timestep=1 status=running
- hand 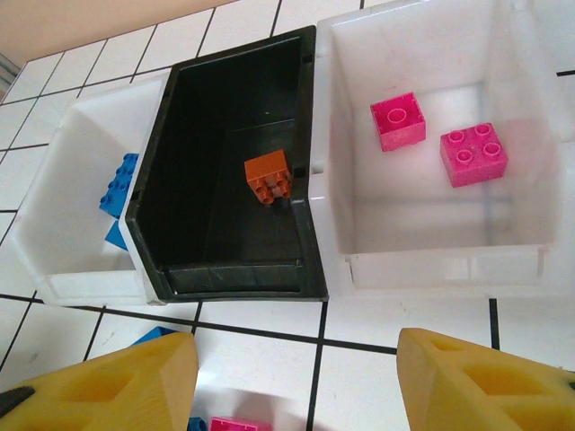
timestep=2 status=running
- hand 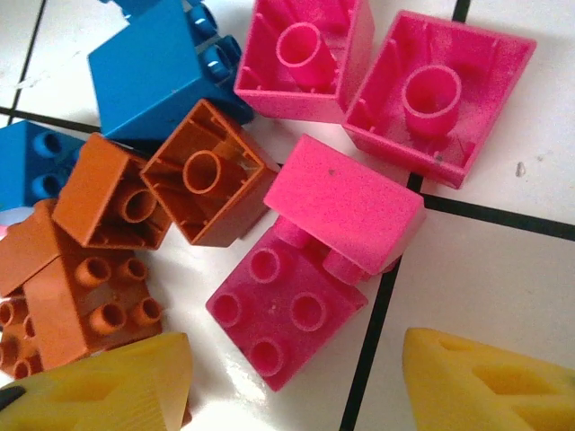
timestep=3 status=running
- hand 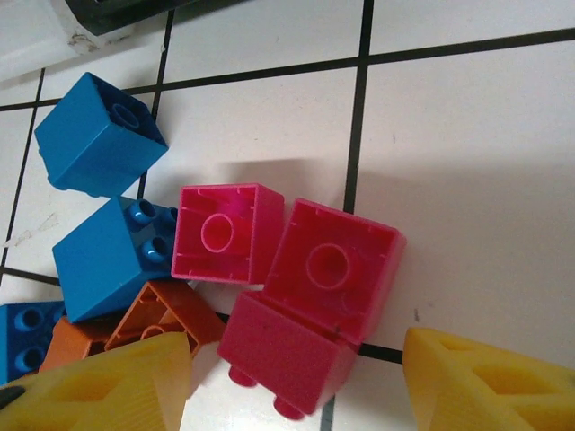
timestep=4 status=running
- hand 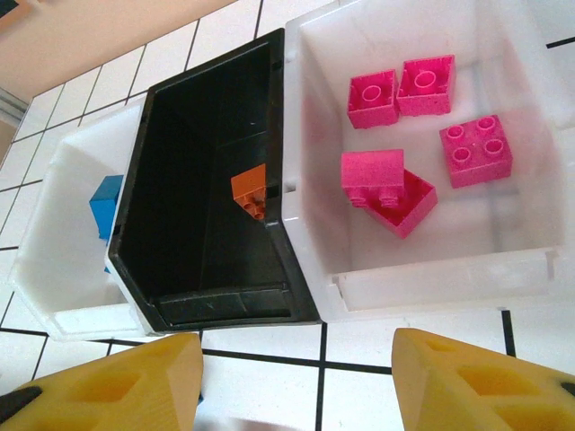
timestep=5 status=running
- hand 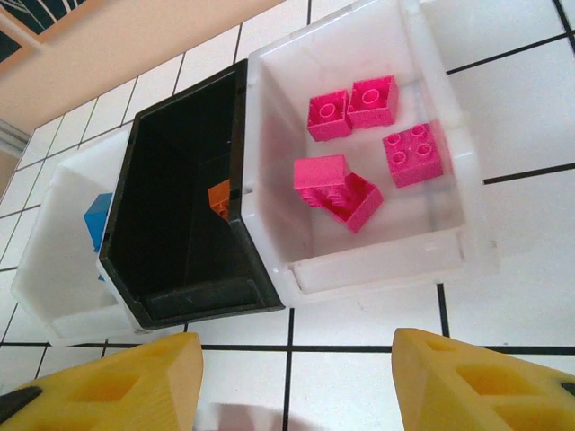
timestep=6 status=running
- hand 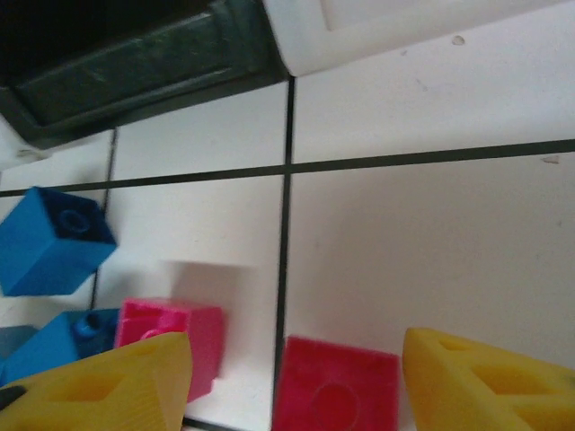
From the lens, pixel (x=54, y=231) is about 0.145 m away.
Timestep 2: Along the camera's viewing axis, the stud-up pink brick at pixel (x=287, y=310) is 0.092 m out.
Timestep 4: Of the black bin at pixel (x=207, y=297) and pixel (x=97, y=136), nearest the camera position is the black bin at pixel (x=207, y=297).
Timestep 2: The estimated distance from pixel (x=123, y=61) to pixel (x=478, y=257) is 0.119 m.
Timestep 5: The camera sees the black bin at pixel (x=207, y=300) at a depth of 0.240 m.
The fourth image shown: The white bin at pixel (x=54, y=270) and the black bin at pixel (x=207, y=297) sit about 0.170 m from each other.
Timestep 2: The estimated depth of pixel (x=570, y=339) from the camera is 0.084 m.
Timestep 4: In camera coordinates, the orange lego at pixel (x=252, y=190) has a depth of 0.243 m.
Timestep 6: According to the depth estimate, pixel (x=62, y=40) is 0.164 m from the camera.
